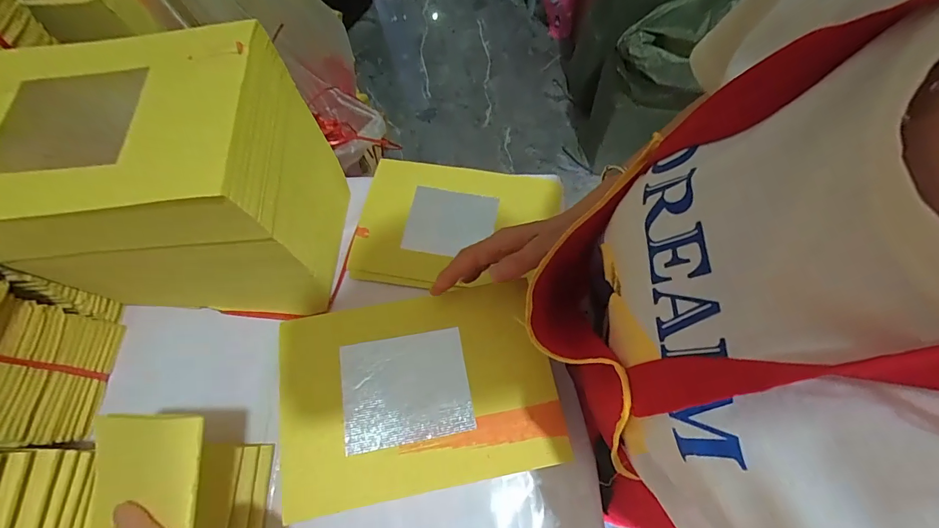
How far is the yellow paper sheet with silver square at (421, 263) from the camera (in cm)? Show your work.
Edge pixels: (368, 191), (560, 209)
Physical size ≈ 23.4 cm
Apparent size = √((560 - 368)² + (209 - 191)²) = 193 px
Focal length ≈ 430 px
Distance from the camera = focal length × physical size / apparent size = 430 × 23.4 / 193 = 52.1 cm
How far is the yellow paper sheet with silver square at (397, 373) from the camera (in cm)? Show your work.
Edge pixels: (278, 427), (551, 365)
Physical size ≈ 23.8 cm
Apparent size = √((551 - 278)² + (427 - 365)²) = 280 px
Distance from the camera = focal length × physical size / apparent size = 430 × 23.8 / 280 = 36.5 cm
